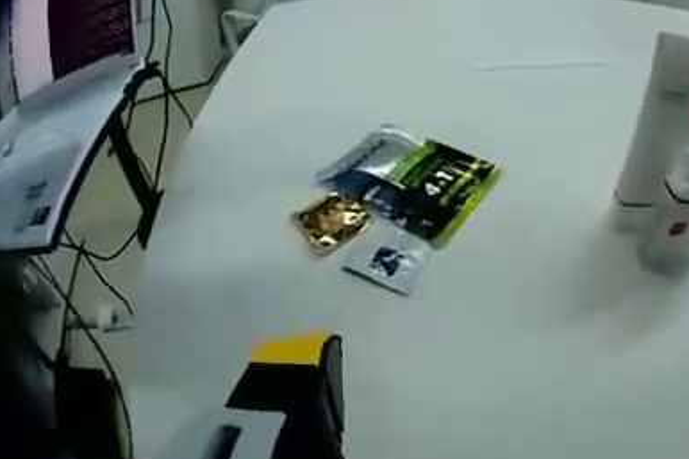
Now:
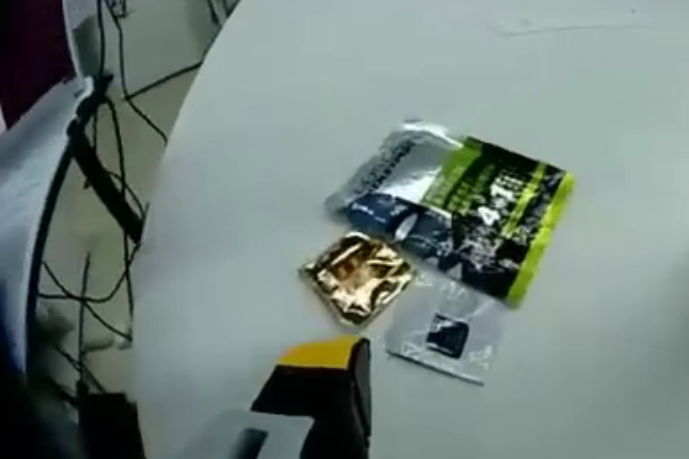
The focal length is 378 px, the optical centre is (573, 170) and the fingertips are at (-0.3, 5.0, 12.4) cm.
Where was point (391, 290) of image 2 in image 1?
[354, 230]
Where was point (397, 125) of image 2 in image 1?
[376, 129]
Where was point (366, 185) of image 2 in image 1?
[349, 165]
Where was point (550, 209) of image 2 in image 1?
[479, 189]
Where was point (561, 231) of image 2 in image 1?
[486, 203]
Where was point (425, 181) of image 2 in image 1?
[391, 165]
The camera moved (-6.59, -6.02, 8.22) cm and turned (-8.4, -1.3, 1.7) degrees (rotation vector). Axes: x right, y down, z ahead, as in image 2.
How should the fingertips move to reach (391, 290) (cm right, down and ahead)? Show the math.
Match in image 1: (354, 230)
Lens distortion: significant, but it mostly cancels in the depth
Without the rotation = (354, 230) rotated by (8.4, 1.3, -1.7) degrees = (369, 180)
Disparity in y = 180 − 290 = -110 px
Pixels from centre = 180 − 170 = 10 px
Depth = (focal length × move down − pixels from centre × move ahead) ÷ disparity = (378 × (-6.02) − 10 × 8.22) ÷ (-110) = (-2275.56 − 82.2) ÷ (-110) = -2357.76 ÷ (-110) = 21.4 cm
Right of the camera ≈ -11.6 cm
Down from the camera ≈ 7.7 cm
Offset = (right, down, depth) − fingertips = (-11.6, 7.7, 21.4) − (-0.3, 5.0, 12.4) = (-11.3, 2.7, 9.0) cm
Is that point where the fingertips would close? no
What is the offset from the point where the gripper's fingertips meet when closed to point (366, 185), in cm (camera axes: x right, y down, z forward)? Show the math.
Match in image 1: (349, 165)
Lens distortion: significant, but it mostly cancels in the depth
Without the rotation = (349, 165) rotated by (8.4, 1.3, -1.7) degrees = (357, 116)
Disparity in y = 116 − 185 = -69 px
Pixels from centre = 116 − 170 = -54 px
Depth = (focal length × move down − pixels from centre × move ahead) ÷ disparity = (378 × (-6.02) − (-54) × 8.22) ÷ (-69) = (-2275.56 − (-443.88)) ÷ (-69) = -1831.68 ÷ (-69) = 26.5 cm
Right of the camera ≈ -16.2 cm
Down from the camera ≈ 1.2 cm
Offset = (right, down, depth) − fingertips = (-16.2, 1.2, 26.5) − (-0.3, 5.0, 12.4) = (-15.9, -3.8, 14.1) cm
Is that point where the fingertips would close? no
